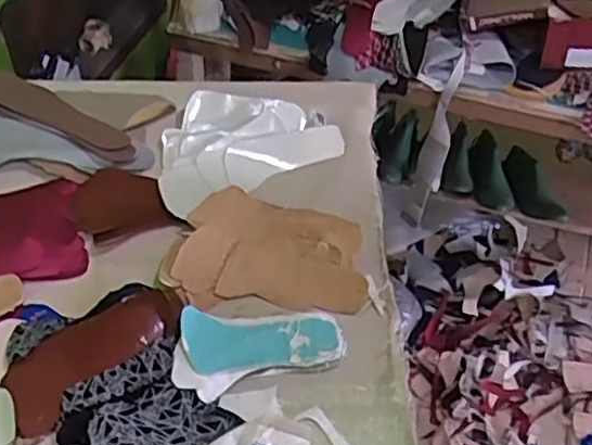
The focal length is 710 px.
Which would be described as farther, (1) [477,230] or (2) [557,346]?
(1) [477,230]

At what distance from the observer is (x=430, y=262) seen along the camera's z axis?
181.1 centimetres

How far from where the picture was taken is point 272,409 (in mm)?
720

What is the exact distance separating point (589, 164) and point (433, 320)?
609 mm

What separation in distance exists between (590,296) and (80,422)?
143.8cm

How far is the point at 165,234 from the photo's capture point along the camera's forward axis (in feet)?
2.718

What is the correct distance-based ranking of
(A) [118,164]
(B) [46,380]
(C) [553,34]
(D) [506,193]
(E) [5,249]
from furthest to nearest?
(D) [506,193]
(C) [553,34]
(A) [118,164]
(E) [5,249]
(B) [46,380]

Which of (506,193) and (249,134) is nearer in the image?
(249,134)

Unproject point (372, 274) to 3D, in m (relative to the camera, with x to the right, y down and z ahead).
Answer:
(0.088, 0.059, 0.818)

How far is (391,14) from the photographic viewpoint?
1.233 m

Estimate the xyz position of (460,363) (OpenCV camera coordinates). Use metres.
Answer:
(0.372, 0.318, 1.618)

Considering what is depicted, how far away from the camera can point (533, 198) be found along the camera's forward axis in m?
1.584

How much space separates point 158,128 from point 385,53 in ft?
1.537

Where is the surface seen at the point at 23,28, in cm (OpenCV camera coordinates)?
(-57.4, -40.7, 149.6)

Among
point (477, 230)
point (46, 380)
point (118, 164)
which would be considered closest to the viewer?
point (46, 380)

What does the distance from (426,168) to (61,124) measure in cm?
74.9

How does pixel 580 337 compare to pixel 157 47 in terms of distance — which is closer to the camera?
pixel 580 337

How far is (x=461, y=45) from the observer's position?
123.8cm

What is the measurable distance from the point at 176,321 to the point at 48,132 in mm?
324

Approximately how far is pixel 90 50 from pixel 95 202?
40.41 inches

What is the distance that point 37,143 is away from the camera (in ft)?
2.878

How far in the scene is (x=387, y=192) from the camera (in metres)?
1.755

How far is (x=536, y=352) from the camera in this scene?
165.8 centimetres
